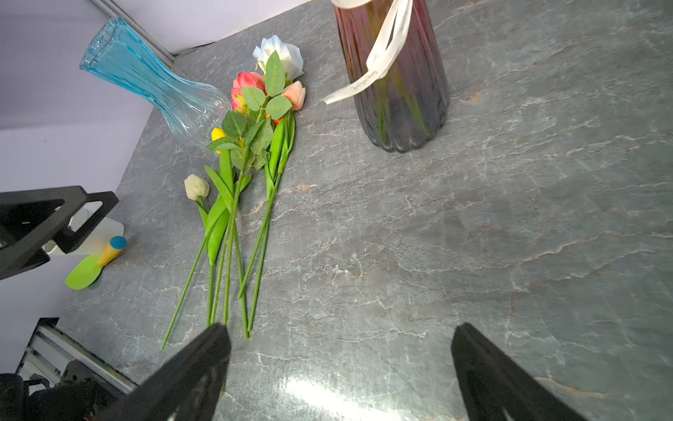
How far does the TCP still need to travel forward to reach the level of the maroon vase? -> 0.180 m
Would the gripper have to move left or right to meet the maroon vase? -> right
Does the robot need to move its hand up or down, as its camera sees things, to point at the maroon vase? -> up
